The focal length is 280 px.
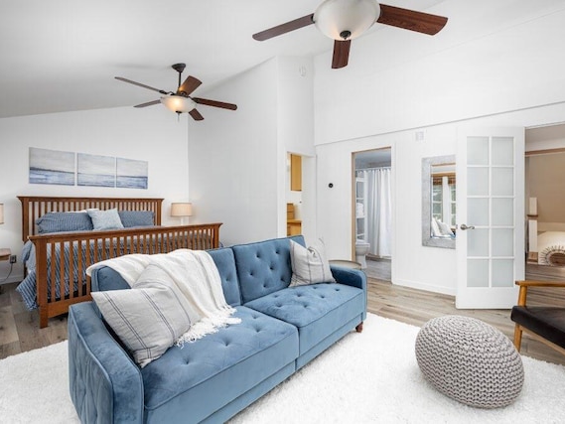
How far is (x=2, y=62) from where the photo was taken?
2.40 meters

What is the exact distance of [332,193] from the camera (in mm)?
4769

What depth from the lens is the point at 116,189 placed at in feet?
16.5

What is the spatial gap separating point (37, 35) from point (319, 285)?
306cm

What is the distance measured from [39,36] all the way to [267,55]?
2.74 meters

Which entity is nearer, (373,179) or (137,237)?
(137,237)

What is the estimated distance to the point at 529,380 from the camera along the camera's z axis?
6.07 feet

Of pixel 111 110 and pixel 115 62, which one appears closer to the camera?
pixel 115 62

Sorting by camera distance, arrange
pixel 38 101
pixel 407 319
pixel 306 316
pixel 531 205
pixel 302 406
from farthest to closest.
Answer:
pixel 531 205, pixel 38 101, pixel 407 319, pixel 306 316, pixel 302 406

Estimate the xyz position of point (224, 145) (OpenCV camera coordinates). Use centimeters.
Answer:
(-105, -121, 508)

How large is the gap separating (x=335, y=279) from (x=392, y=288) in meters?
1.65

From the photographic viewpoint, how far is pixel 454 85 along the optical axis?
11.6ft

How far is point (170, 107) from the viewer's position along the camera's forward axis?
354 centimetres

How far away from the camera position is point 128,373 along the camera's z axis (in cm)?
108

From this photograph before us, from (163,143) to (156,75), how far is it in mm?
2014

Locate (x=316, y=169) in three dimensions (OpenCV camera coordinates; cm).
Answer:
(60, -75, 492)

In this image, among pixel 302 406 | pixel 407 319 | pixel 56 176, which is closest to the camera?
pixel 302 406

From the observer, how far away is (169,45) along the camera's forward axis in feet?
9.94

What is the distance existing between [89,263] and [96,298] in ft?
6.82

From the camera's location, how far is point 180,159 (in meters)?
5.88

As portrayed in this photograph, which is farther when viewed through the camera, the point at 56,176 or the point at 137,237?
the point at 56,176

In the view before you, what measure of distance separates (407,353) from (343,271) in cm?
84

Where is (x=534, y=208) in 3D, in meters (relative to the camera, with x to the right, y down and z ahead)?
(5.47, -0.08, 6.02)
